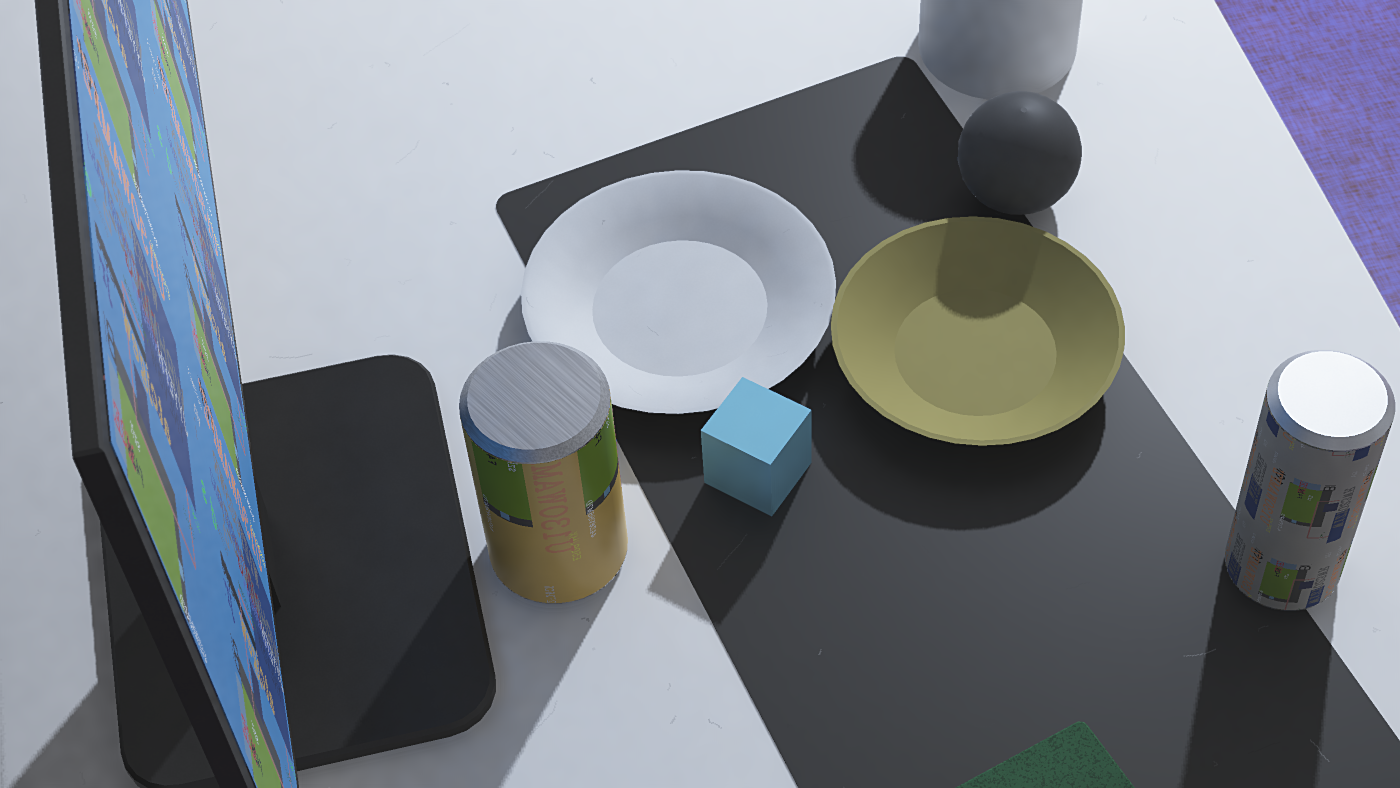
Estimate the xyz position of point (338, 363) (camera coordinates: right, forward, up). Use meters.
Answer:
(-0.183, 1.166, 0.015)

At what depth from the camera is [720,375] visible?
1141 millimetres

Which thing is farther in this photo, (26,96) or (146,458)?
(26,96)

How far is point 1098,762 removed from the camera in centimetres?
96.8

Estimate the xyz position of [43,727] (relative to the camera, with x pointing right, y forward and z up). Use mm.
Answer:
(-299, 1046, -152)

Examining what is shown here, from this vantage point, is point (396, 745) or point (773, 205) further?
point (773, 205)

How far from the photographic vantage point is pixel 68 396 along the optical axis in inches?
23.23

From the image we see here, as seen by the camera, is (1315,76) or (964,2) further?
(1315,76)

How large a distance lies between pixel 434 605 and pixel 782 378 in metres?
0.20

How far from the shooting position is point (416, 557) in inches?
42.57

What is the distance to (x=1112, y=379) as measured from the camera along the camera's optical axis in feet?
3.64

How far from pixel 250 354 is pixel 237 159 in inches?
5.43

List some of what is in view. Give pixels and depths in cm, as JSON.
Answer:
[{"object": "plate", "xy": [681, 287], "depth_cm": 118.1}, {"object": "can", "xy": [1308, 478], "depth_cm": 96.9}]

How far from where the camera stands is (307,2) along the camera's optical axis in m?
1.33

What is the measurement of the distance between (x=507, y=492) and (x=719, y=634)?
0.424 feet

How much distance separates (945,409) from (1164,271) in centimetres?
14.7

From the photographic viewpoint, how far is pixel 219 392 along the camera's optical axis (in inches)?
35.13

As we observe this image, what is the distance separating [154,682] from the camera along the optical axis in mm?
1046
